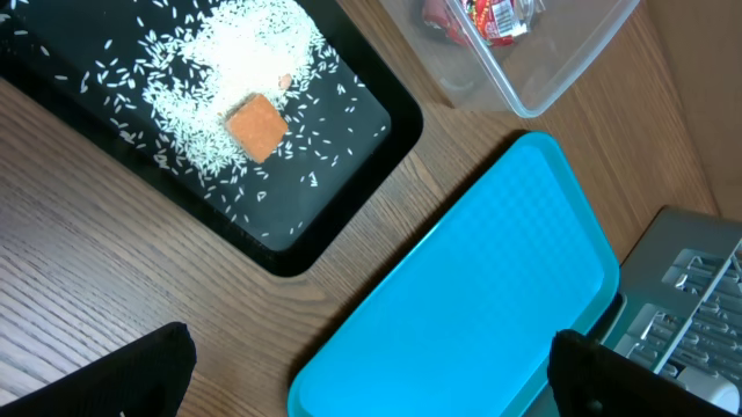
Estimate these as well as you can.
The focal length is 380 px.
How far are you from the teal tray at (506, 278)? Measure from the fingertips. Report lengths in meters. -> The fingertips are 0.396 meters from the teal tray at (506, 278).
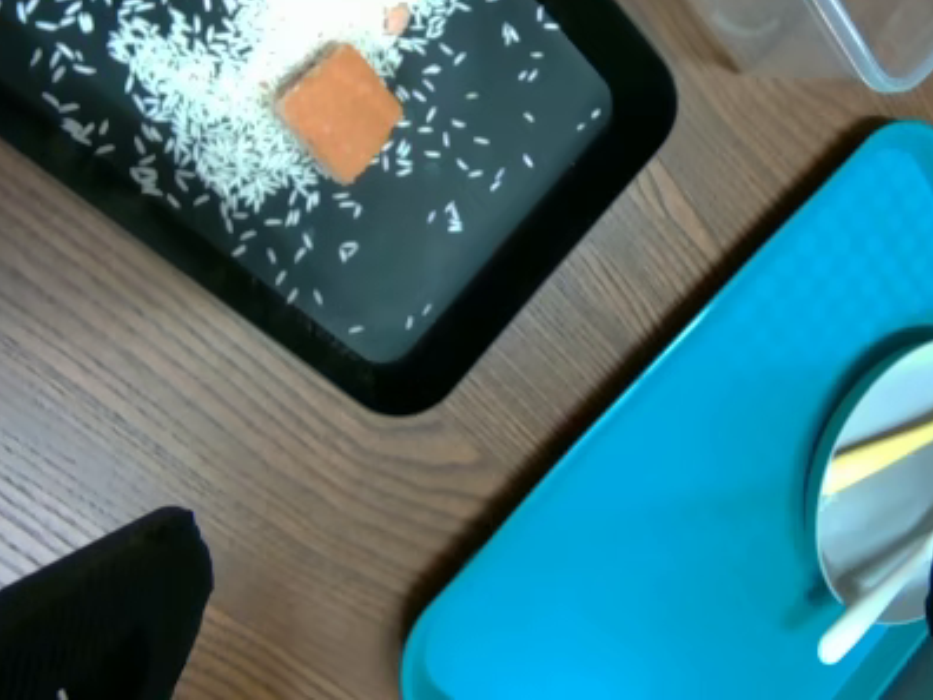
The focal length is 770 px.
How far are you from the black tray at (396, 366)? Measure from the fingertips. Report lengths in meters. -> The fingertips are 0.251 meters from the black tray at (396, 366).
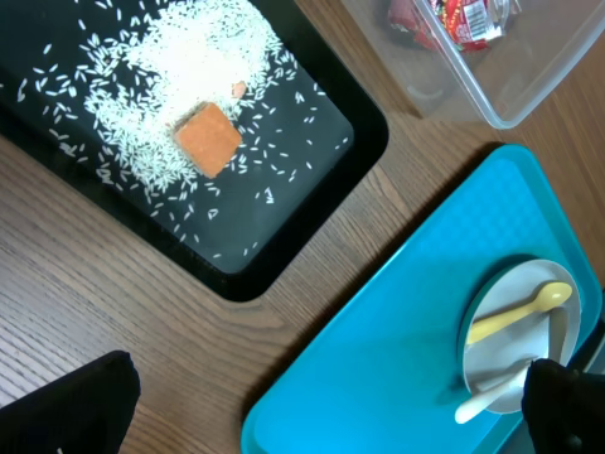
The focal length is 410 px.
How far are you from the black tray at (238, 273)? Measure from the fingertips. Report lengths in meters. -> The fingertips are 0.251 meters from the black tray at (238, 273).
